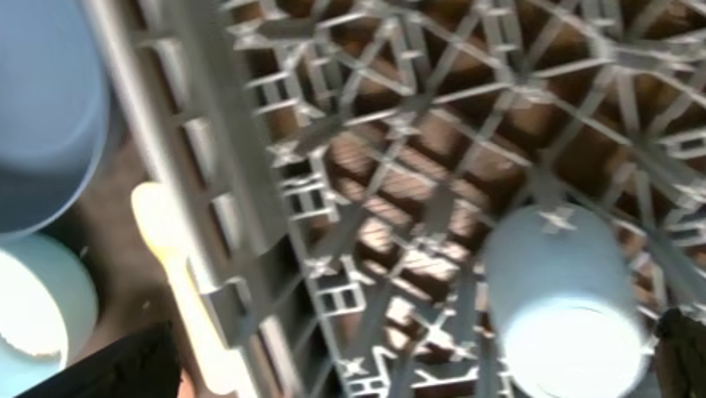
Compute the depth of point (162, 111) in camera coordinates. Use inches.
Roughly 9.4 inches from the viewpoint.
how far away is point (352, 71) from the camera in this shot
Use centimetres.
28.8 centimetres.
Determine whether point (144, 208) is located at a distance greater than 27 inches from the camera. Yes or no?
No.
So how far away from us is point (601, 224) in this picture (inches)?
Somewhere near 10.0 inches.
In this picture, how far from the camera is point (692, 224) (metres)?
It's roughly 0.263 metres from the lens.
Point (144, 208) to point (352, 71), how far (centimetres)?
About 16.7 centimetres.
